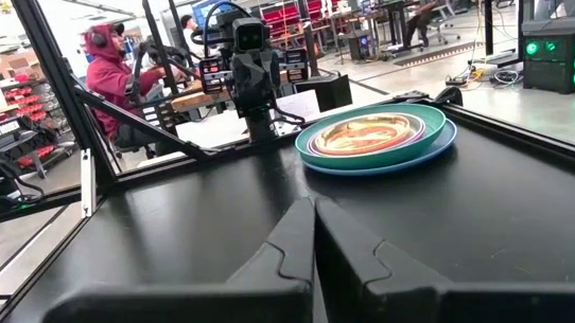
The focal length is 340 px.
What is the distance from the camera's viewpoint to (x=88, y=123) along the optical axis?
27.58 inches

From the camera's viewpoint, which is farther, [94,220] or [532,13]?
[532,13]

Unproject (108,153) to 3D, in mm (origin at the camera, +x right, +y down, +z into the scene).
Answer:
(-399, -19, 752)

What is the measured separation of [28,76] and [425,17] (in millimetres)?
5598

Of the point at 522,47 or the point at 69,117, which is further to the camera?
the point at 522,47

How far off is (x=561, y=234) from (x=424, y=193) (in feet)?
0.469

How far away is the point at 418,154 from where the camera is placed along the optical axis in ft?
1.663

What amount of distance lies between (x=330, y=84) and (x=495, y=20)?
2879mm

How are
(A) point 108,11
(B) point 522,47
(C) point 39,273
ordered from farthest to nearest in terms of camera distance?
(A) point 108,11
(B) point 522,47
(C) point 39,273

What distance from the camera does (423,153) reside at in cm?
51.0

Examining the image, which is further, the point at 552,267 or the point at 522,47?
the point at 522,47

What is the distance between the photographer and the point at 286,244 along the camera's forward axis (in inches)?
2.87

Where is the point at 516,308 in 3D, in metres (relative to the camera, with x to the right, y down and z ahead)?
(0.023, 0.015, 0.035)

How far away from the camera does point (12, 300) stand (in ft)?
1.400

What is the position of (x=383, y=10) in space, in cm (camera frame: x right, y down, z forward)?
(145.1, -230.1, 525.3)

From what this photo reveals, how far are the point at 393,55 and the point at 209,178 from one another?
17.919 feet

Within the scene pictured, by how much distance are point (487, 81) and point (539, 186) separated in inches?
150.98

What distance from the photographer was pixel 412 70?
462.3 cm

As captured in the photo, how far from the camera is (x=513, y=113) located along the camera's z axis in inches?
108.09

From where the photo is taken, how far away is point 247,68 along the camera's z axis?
0.533 m

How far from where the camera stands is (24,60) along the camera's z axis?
4358 mm

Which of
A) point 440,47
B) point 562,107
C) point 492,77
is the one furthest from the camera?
point 440,47
